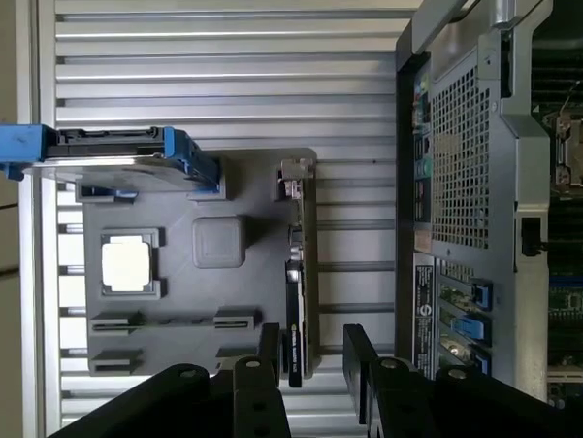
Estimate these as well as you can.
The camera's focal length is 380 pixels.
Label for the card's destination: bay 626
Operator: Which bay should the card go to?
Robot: The card should go to bay 626.
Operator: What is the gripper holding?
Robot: Nothing clearly; its jaws look open.
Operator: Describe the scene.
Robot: A grey holder with computer parts, including a square chip and a part with blue ends, sits on a silver ribbed surface. An open metal computer case stands to the right. Black gripper fingers reach in from the bottom.
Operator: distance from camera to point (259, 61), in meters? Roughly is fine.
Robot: 0.36m.
